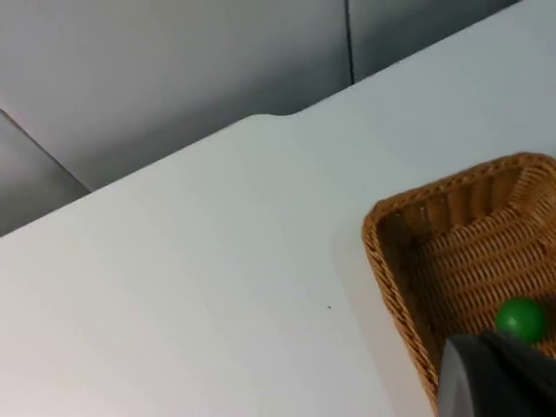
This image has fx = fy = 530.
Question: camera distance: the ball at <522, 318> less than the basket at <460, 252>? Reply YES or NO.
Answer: YES.

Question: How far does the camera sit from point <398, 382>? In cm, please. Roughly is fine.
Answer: 50

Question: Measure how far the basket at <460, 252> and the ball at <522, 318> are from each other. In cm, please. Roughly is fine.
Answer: 9

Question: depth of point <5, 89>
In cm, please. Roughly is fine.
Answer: 57

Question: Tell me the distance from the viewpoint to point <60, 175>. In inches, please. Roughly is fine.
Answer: 28

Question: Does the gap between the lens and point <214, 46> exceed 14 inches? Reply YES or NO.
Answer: YES.

